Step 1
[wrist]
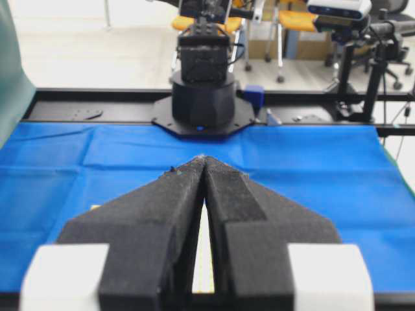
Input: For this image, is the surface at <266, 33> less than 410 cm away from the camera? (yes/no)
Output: yes
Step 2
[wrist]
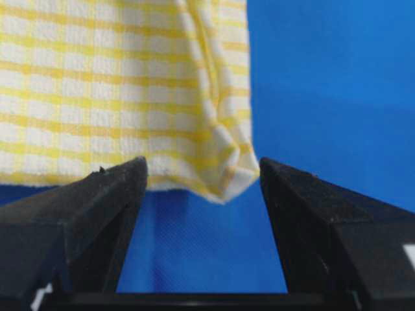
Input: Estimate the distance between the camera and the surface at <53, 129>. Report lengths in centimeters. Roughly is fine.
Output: ~18 cm
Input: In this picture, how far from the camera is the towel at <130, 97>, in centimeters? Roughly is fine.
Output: ~20 cm
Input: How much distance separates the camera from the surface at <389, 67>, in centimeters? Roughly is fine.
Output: ~25 cm
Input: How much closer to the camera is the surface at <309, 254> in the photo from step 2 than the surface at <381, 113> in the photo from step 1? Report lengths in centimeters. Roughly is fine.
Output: 62 cm
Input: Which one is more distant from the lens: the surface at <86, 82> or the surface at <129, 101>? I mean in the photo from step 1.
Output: the surface at <86, 82>
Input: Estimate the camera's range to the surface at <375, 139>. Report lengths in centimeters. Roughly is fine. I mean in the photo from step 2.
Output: ~24 cm
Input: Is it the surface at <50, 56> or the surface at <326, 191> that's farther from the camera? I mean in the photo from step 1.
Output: the surface at <50, 56>
